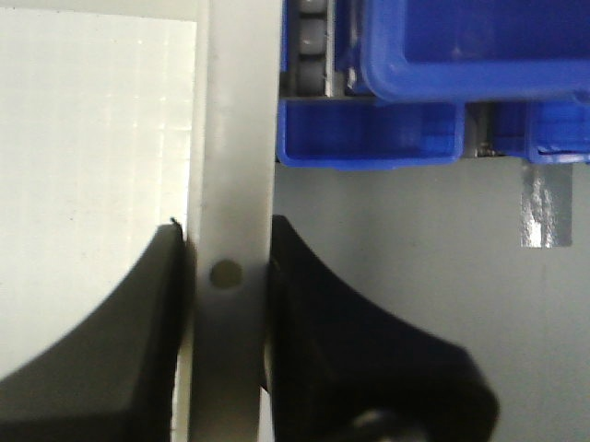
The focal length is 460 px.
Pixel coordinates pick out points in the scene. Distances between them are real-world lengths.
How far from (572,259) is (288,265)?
1147 millimetres

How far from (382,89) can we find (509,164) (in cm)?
101.8

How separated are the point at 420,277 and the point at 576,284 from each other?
0.378 m

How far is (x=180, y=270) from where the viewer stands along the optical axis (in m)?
0.103

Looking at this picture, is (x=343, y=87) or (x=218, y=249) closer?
(x=218, y=249)

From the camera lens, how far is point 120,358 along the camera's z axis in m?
0.065

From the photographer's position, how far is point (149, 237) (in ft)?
0.996

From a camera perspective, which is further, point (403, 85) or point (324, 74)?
point (324, 74)

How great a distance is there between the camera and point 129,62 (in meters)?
0.293

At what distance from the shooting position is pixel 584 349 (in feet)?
3.470

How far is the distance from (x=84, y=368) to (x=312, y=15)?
0.348m

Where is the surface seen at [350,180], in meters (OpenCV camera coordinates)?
(0.139, -0.057, 1.113)

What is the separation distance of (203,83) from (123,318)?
0.171 ft

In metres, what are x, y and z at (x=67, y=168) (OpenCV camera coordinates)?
(-0.139, -0.021, 0.283)

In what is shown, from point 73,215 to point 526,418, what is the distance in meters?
1.147

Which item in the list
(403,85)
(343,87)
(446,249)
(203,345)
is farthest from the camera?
(446,249)

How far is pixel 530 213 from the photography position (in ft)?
3.612

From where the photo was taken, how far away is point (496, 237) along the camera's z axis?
99.4cm

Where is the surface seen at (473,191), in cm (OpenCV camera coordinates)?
(38.8, -2.4, 99.4)

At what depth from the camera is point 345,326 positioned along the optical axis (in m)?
0.074

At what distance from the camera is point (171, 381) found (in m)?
0.088

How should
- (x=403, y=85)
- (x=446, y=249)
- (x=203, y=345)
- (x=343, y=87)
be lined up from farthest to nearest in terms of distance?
(x=446, y=249), (x=343, y=87), (x=403, y=85), (x=203, y=345)

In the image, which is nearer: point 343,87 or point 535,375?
point 343,87
